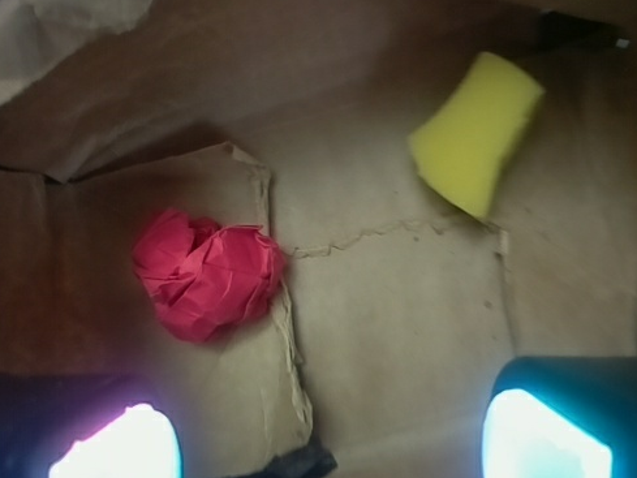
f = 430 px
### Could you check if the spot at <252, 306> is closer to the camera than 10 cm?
no

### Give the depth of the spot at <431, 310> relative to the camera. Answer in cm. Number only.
20.9

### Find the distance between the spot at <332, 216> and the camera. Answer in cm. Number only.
21.6

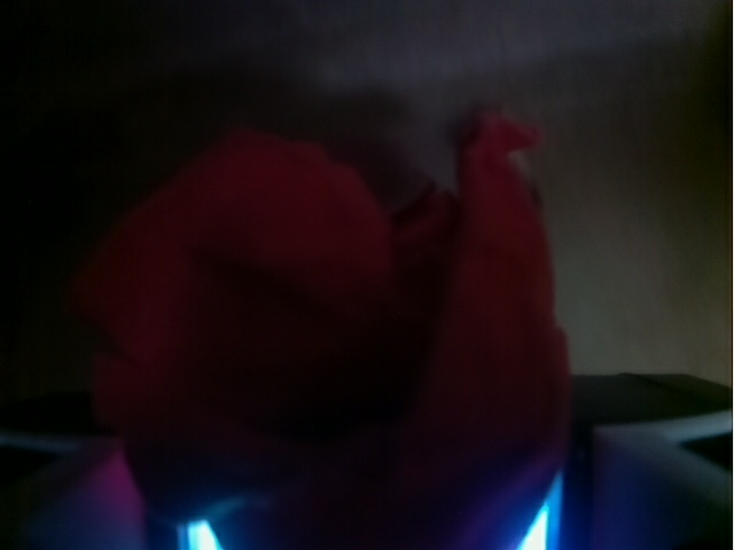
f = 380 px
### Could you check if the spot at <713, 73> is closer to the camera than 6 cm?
no

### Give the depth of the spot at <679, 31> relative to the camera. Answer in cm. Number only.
8.1

